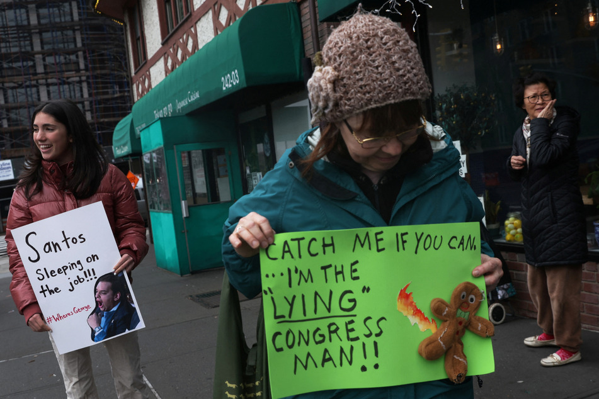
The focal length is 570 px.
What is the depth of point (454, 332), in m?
1.632
